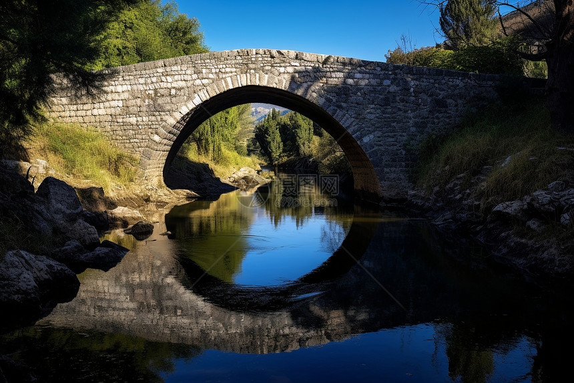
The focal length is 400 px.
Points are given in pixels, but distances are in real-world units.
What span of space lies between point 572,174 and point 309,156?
27.5 m

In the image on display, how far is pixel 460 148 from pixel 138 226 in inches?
282

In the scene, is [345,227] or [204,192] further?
[204,192]

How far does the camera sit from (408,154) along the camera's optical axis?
10922mm

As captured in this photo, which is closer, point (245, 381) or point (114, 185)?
point (245, 381)

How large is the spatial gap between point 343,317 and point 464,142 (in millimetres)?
7027

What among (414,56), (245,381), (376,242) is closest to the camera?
(245,381)

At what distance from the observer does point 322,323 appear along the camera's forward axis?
3.64m

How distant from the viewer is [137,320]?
12.0 ft

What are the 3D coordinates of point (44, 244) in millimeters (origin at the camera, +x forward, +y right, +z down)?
(5172, -3131, 689)

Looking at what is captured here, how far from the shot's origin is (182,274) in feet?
16.7

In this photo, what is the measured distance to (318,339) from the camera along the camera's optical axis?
3342 mm

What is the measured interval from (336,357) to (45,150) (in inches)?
350

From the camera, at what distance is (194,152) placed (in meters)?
19.2

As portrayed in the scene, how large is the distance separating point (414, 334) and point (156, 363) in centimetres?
209

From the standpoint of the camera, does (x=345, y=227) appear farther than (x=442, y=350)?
Yes

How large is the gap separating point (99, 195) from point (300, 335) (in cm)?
689

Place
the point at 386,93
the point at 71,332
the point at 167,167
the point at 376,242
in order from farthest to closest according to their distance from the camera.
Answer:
the point at 167,167 > the point at 386,93 > the point at 376,242 > the point at 71,332

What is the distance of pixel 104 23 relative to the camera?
5.45 m

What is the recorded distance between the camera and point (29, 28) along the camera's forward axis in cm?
467

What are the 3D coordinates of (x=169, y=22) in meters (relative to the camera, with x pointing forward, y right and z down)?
(21.20, -6.20, -8.94)

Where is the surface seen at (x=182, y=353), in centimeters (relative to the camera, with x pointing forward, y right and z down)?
(310, -81, 125)

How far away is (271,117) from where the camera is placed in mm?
42594
